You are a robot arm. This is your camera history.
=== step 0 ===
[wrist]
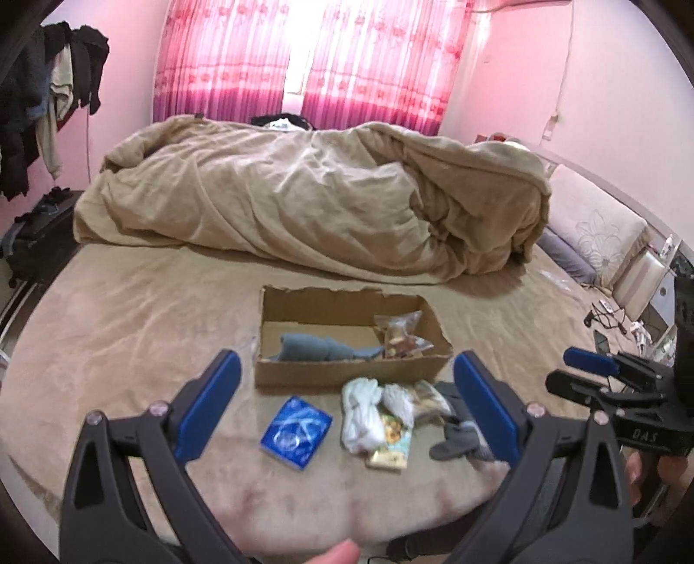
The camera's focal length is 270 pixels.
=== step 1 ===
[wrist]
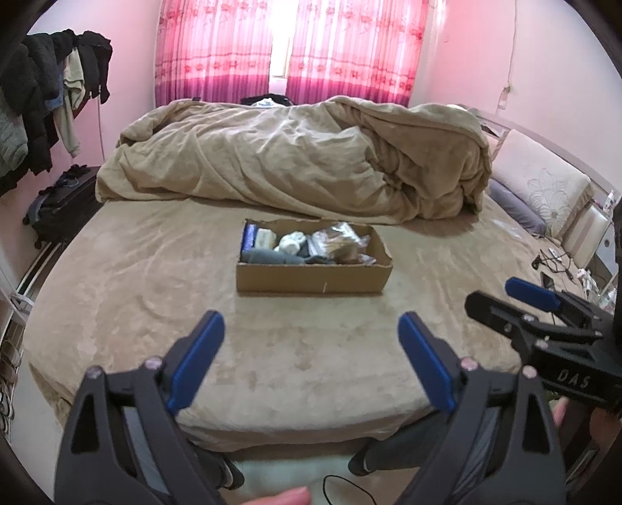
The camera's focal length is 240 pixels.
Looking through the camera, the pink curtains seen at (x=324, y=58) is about 2.044 meters away.
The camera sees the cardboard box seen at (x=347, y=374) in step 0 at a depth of 0.309 meters.
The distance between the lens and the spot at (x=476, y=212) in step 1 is 0.823 meters.
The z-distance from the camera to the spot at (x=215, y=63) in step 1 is 1.904 meters.
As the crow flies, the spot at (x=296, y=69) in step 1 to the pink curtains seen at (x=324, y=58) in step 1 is 0.350 meters.
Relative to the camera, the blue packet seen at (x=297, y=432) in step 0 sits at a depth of 0.255 meters.
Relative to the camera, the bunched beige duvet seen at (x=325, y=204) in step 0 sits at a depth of 0.490 meters.
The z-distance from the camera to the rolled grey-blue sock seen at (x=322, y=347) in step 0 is 0.286 meters.
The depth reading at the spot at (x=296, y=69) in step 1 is 2.102 meters.
